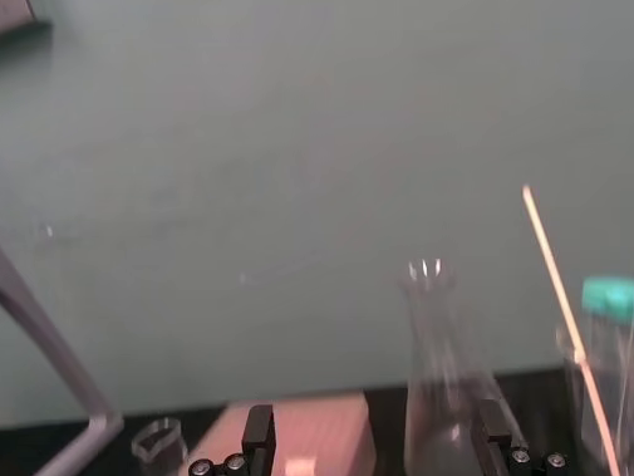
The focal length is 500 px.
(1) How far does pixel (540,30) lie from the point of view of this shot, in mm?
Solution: 582 millimeters from the camera.
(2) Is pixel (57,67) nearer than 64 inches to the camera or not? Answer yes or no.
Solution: Yes.
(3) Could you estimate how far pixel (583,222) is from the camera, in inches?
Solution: Around 24.6 inches.
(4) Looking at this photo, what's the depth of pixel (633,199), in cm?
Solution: I'd estimate 60.3 centimeters.
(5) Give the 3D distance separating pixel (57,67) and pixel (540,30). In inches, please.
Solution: The distance is about 26.7 inches.
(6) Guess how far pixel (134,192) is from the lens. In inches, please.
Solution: Around 30.8 inches.
